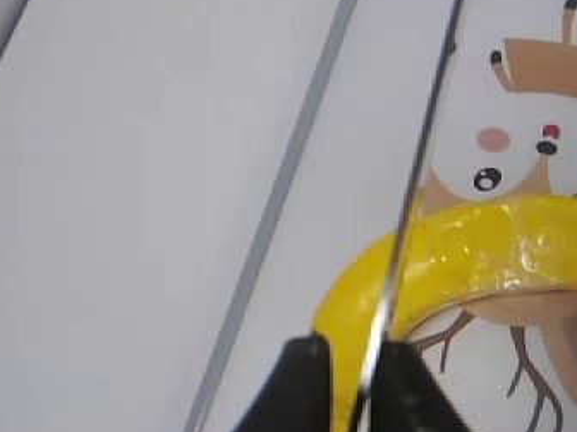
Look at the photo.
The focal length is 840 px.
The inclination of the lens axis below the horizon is 64°.
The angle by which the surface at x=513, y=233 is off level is 3°.
